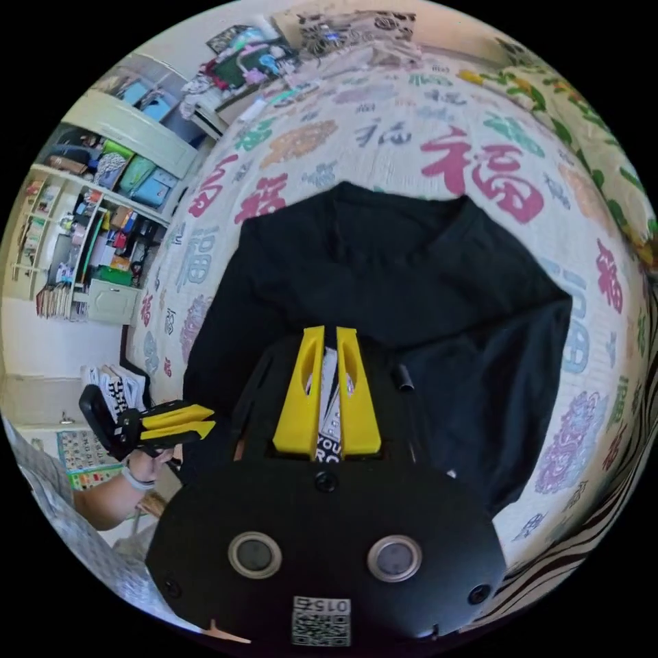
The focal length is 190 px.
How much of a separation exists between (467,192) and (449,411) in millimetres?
280

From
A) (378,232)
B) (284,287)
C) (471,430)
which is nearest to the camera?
(471,430)

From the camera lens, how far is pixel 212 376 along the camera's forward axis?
0.302m

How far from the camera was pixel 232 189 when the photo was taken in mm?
347

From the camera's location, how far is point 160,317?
41.4 cm

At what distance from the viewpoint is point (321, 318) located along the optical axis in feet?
0.760

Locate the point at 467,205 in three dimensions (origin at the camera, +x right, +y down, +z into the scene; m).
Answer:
(0.172, -0.156, 0.167)

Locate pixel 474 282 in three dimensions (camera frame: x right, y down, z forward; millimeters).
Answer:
(164, -58, 174)

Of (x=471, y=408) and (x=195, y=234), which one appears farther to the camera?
(x=195, y=234)

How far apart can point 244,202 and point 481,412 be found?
52.1 centimetres

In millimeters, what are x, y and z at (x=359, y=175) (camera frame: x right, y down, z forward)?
(49, -241, 234)

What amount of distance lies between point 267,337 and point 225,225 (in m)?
0.275

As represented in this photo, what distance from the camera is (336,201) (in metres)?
0.238

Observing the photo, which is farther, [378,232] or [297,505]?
[378,232]

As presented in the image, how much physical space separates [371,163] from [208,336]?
40.3cm

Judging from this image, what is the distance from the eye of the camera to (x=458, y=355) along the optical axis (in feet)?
0.588

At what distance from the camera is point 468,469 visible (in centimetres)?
16.0

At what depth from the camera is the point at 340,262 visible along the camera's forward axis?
230 mm

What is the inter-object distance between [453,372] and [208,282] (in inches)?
16.88

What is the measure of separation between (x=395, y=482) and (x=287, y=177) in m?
0.424

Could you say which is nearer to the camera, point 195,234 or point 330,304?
point 330,304

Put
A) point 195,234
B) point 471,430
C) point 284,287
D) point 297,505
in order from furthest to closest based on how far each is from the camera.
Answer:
point 195,234 > point 284,287 > point 471,430 > point 297,505

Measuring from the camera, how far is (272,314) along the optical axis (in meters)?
0.263
